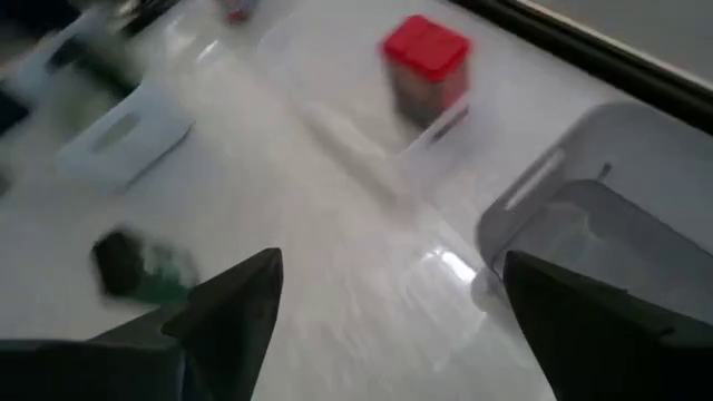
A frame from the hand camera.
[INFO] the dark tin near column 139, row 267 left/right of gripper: left
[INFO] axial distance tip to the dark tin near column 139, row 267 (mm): 138
